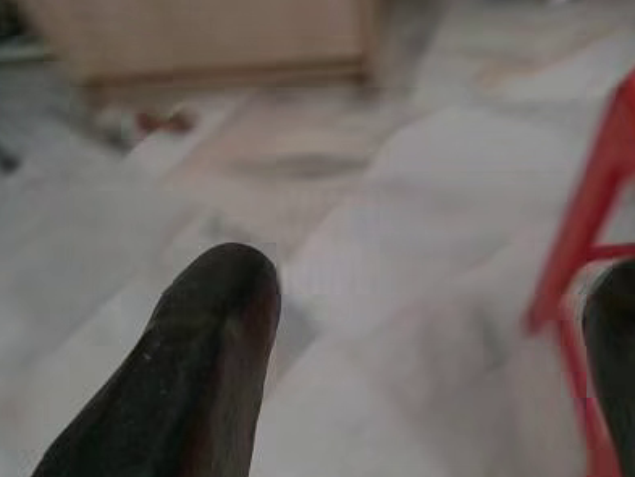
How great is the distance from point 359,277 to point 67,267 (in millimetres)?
457

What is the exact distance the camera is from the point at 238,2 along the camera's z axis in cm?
106.9

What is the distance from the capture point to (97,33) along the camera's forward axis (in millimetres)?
1138

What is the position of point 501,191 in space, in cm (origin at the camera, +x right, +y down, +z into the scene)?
(28.8, -7.3, 99.1)

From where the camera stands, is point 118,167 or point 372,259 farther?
point 118,167

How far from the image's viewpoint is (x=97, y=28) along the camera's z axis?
113.2 centimetres

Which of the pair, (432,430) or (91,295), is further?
(91,295)

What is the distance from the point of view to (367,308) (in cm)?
90.7

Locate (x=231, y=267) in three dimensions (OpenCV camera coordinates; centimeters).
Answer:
(-1.2, 0.4, 9.6)

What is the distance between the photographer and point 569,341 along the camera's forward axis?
71.1 cm

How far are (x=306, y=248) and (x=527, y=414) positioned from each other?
402 mm

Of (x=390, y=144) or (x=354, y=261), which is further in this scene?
(x=390, y=144)

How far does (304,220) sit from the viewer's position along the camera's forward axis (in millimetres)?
1022

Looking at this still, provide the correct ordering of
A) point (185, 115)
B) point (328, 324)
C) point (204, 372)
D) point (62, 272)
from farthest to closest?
1. point (185, 115)
2. point (62, 272)
3. point (328, 324)
4. point (204, 372)

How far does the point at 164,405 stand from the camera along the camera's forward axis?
0.211 feet

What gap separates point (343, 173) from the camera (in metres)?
1.070

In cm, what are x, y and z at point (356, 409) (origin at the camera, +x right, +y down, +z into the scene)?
(5.1, 21.9, 82.1)

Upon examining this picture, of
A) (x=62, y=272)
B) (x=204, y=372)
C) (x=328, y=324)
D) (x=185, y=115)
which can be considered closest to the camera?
(x=204, y=372)

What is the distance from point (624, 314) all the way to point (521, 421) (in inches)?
29.44

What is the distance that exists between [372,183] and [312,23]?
0.283 m

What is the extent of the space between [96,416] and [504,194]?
0.976 meters

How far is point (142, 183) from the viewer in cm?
113.6
